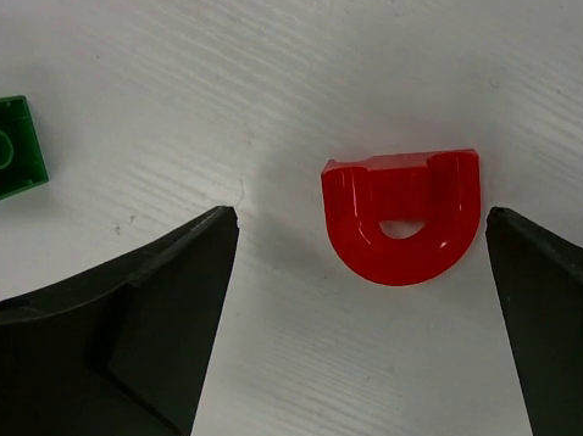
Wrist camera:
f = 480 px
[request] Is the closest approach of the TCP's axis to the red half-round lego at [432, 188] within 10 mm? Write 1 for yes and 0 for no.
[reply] 0
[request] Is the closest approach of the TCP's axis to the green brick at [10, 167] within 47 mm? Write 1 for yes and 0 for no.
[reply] 0
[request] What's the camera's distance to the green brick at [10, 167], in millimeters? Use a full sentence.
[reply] The green brick at [10, 167] is at a depth of 158 mm.
